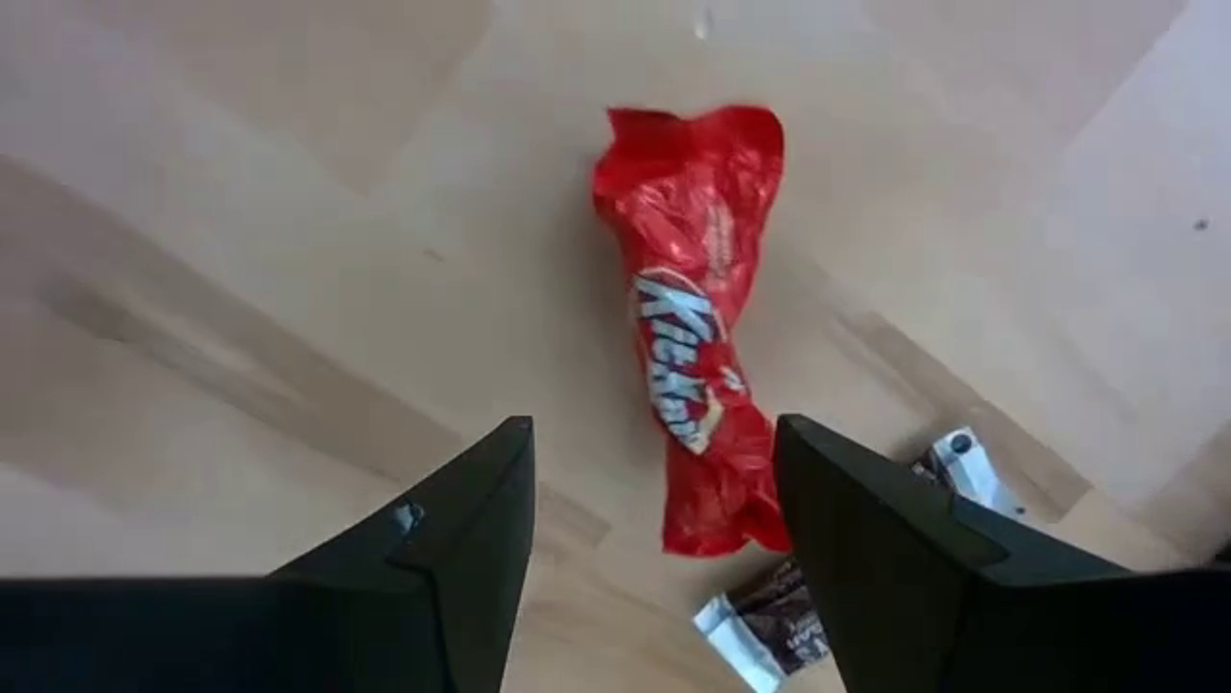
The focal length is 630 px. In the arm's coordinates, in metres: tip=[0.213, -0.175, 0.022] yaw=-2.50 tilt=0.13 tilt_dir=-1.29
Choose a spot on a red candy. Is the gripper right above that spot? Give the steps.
Red candy: pixel (693, 347)
Where the gripper would land: (669, 441)
Error right in the image ≈ 0.004 m
Error up in the image ≈ 0.017 m
Image right, in the arm's axes = (cos(yaw), sin(yaw)) = (cos(-2.50), sin(-2.50)) = (-0.801, -0.598)
Image up, in the arm's axes = (-sin(yaw), cos(yaw)) = (0.598, -0.801)
Move = error right · image right + error up · image up = 0.004 · (-0.801, -0.598) + 0.017 · (0.598, -0.801) = (0.007, -0.016) m
Goal = tip + move = (0.213, -0.175) + (0.007, -0.016) = (0.220, -0.191) m
Distance to move = √(0.007² + (-0.016)²) = 0.017 m
Lined up (within 0.02 m)? 0.017 < 0.02, so yes
